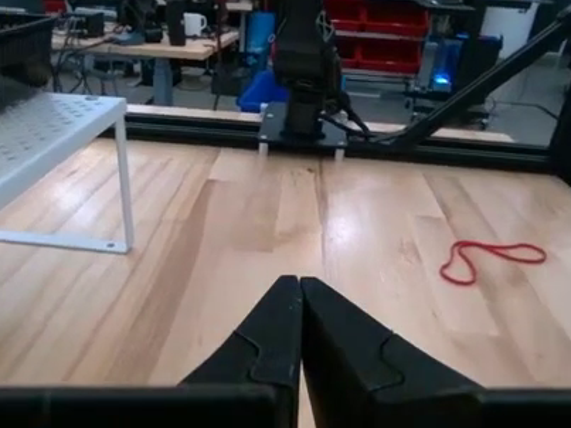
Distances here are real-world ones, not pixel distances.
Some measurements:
Checking: how far is point [24, 301] from point [442, 251]? about 14.6in
Point [442, 251] is how far from the camera? about 17.8in
Is point [262, 87] at less than 40in from the camera? no
